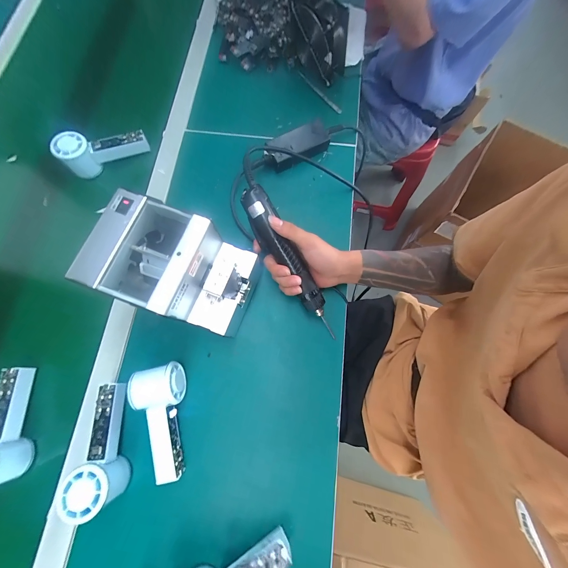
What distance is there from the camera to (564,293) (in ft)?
0.621

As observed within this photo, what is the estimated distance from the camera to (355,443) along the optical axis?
0.492 m

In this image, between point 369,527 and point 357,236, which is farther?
point 357,236

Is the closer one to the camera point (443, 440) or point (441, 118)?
point (443, 440)

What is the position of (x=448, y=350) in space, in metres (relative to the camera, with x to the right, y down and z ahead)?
(0.264, 0.107, 0.393)

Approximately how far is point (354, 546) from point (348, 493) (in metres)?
0.249

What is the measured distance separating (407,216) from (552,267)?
1.186 metres

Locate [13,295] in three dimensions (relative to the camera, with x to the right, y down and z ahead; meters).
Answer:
(-0.488, 0.020, 0.443)

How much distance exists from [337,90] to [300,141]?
16.8 centimetres

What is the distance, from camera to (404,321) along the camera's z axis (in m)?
0.497

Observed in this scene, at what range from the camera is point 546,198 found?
0.232 metres

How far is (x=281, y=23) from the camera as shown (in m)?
0.507

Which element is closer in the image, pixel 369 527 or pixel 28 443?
pixel 28 443

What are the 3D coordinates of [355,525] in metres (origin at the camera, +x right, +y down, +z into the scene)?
(0.201, 0.683, 0.695)

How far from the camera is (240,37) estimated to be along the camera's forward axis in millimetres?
532

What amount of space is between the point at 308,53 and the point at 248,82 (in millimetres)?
137

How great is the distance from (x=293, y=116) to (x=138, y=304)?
0.501 meters

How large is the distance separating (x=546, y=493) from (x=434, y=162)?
153.8 centimetres

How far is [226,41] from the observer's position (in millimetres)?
537

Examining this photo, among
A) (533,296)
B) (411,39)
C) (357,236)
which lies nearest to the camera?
(533,296)

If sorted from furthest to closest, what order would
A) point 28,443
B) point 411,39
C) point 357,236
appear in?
point 357,236 → point 411,39 → point 28,443

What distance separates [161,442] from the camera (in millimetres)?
335

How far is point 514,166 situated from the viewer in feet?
2.359
